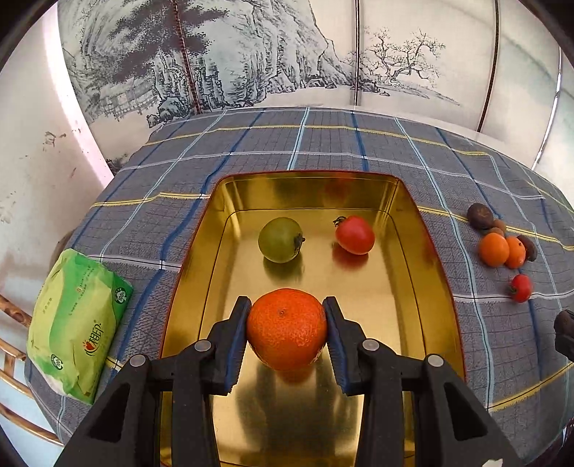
additional distance the surface at (x=452, y=235) beyond the surface at (x=409, y=228) (cm): 2.6
the surface at (x=402, y=199) observed depth (cm): 18.4
nearest to cam (the surface at (x=242, y=96)|the surface at (x=349, y=286)): surface at (x=349, y=286)
